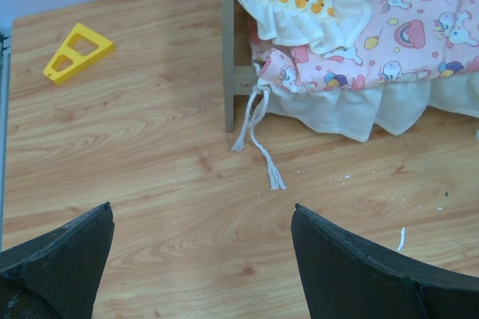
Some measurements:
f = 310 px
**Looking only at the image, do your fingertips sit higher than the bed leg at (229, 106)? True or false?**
False.

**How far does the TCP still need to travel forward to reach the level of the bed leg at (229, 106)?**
Looks like 0.257 m.

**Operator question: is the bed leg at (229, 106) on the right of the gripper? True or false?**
true

